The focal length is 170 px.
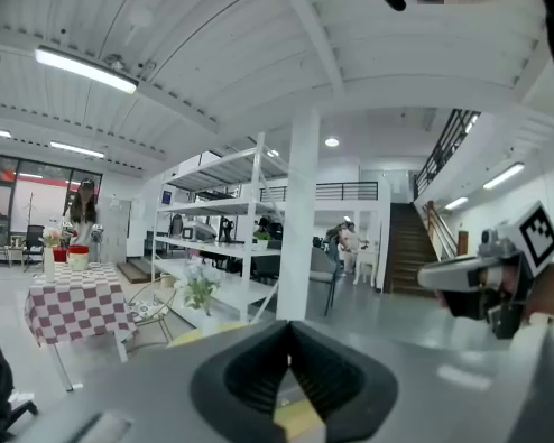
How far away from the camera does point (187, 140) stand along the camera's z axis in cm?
301.1

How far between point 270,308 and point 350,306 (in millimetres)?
1111

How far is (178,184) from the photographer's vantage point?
2387mm

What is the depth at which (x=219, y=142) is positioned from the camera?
267.1 centimetres

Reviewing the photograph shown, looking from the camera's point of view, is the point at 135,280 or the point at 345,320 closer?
the point at 345,320

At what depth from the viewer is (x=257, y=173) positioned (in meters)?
1.30

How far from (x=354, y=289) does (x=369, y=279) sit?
0.97 m

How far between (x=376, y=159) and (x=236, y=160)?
23.882 ft

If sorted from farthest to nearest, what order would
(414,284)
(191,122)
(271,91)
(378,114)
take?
(378,114), (414,284), (191,122), (271,91)

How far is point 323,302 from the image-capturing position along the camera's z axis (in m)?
2.17

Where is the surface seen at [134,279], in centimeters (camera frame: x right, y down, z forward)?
(-291.7, 111.8, 273.8)

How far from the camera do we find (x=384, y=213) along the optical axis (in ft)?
9.62

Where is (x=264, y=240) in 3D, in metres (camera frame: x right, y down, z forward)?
(-0.122, 0.179, 1.580)

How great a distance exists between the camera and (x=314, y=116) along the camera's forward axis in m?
1.72

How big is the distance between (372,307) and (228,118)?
11.479 ft

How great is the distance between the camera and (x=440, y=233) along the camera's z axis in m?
3.24

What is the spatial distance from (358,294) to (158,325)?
2.97 metres

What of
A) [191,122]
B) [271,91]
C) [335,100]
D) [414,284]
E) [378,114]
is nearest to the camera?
[335,100]

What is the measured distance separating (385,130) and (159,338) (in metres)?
8.39

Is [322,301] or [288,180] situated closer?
[288,180]

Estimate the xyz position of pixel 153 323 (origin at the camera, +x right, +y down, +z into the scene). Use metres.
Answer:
(-1.490, 1.175, 1.546)

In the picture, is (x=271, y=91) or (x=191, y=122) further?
(x=191, y=122)

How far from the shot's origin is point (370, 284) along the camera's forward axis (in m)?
3.20
